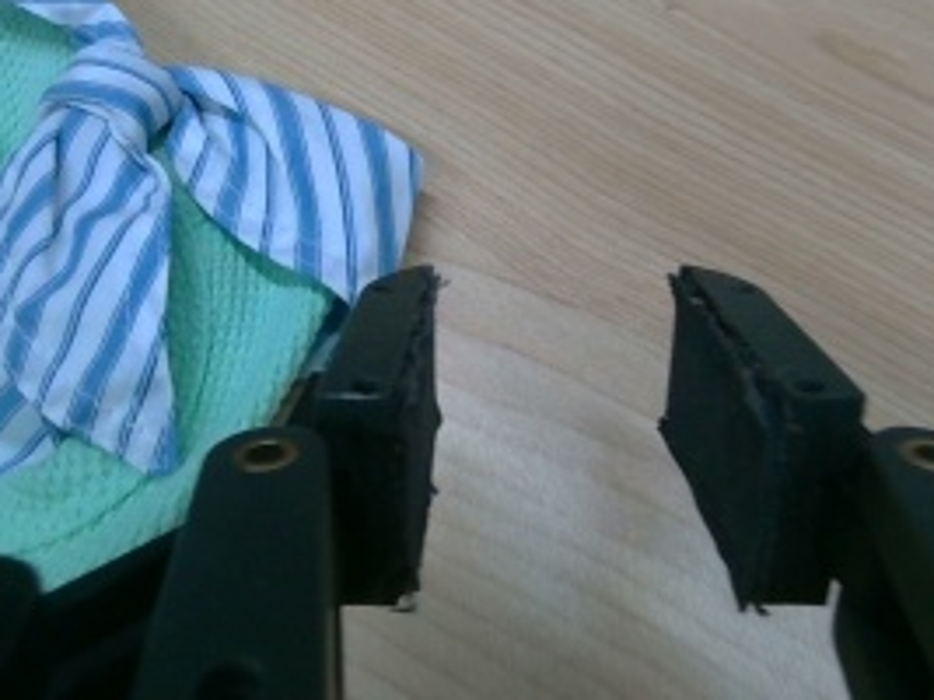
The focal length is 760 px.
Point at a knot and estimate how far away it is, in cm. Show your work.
Location: (113, 82)
Edges: (73, 62), (160, 128)
Apparent size = √((160 − 73)² + (128 − 62)²) = 109 px
Physical size ≈ 2.1 cm
Depth = focal length × physical size / apparent size = 760 × 2.1 / 109 = 14.6 cm
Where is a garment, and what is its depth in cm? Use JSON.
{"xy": [33, 344], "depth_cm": 13.3}
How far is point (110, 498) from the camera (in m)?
0.134
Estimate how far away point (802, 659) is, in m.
0.124
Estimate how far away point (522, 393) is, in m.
0.145
